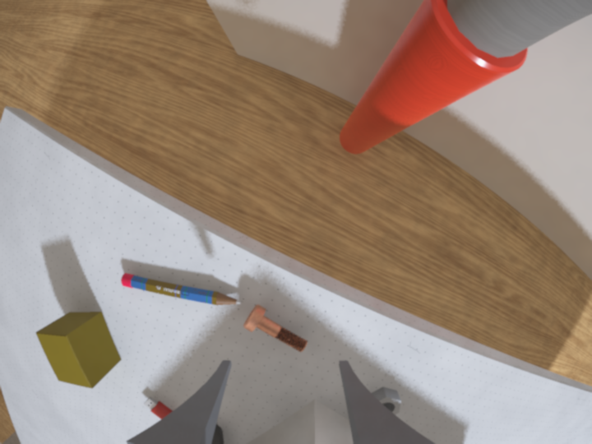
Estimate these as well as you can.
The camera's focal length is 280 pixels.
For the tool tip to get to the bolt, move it 0.3 inches to the left, 0.3 inches up and 1.1 inches forward.
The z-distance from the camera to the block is 6.3 inches.
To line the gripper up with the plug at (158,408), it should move 4.8 inches to the left and 3.8 inches down.
